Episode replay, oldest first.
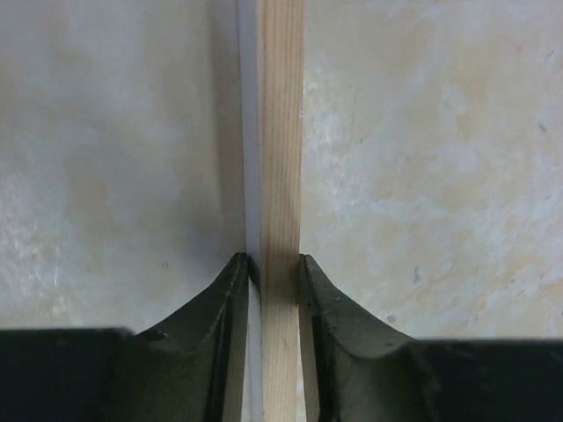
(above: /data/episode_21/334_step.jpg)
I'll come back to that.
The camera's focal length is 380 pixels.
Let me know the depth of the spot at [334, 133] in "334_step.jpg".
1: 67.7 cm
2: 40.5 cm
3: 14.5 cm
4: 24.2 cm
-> 3
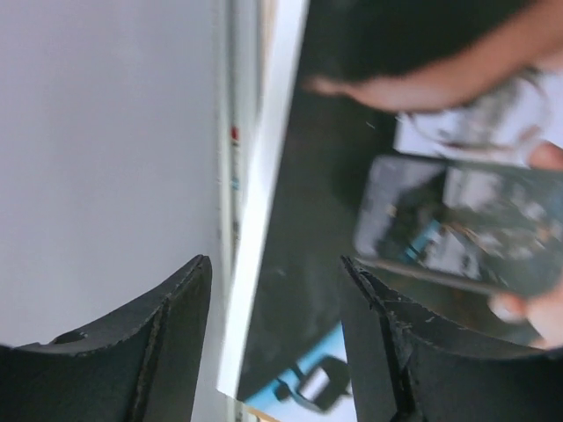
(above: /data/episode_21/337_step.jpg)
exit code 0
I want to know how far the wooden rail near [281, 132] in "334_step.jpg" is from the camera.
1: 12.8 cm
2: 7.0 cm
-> 1
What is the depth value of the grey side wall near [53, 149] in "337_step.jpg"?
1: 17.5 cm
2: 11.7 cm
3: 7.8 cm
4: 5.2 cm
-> 1
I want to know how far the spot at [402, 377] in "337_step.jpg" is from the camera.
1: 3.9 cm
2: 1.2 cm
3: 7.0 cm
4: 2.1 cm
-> 3
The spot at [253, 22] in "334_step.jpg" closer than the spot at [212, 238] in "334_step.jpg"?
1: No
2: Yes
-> 2
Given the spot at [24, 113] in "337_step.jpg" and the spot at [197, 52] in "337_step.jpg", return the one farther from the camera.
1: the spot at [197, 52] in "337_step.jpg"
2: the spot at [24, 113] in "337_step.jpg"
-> 1
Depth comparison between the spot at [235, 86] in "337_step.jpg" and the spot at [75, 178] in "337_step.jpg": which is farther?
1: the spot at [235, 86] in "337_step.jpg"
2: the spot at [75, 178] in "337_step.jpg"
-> 1
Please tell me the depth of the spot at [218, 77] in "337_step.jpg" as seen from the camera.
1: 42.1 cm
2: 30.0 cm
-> 2
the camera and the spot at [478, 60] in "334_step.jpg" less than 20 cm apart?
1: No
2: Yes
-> 2
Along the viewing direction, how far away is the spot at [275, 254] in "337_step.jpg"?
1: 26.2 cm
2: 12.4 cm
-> 1
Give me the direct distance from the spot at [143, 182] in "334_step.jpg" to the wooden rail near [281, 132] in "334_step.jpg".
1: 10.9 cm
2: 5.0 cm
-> 2
